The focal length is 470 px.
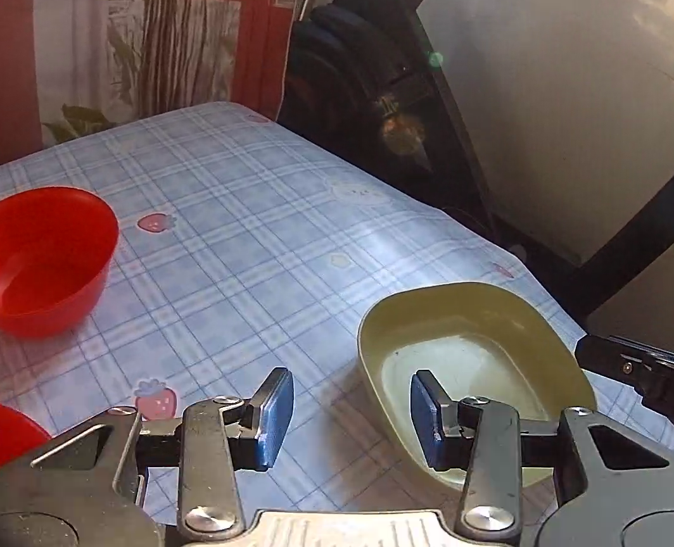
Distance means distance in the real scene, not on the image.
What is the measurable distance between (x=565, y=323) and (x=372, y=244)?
0.187 m

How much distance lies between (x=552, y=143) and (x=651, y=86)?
0.237 metres

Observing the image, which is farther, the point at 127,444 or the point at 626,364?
the point at 626,364

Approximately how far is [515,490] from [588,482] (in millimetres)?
12

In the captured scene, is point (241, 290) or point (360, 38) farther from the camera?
point (360, 38)

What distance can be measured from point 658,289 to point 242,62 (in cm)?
84.4

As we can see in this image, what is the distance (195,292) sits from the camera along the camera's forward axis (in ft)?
1.034

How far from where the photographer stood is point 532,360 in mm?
310

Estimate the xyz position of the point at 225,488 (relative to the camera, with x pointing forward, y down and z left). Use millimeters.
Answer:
(68, 34, 18)

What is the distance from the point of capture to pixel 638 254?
1.721 ft

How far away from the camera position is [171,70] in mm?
579

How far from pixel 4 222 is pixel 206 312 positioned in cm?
16.1

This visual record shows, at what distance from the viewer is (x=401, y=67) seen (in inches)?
26.91

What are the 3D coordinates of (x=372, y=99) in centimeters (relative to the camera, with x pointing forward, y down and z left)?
(73.3, -28.3, -5.6)

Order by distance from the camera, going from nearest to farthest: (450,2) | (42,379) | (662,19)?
(42,379) < (662,19) < (450,2)

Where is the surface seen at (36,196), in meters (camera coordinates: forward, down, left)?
(0.279, -0.053, 0.210)

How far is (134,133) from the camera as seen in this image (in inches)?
18.08

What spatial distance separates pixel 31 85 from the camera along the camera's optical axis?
17.81 inches

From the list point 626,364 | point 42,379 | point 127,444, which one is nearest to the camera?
point 127,444

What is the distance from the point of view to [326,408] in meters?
0.271

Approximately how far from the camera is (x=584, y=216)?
839 mm

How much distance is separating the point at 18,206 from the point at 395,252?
29.5cm

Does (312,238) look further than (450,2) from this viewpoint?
No
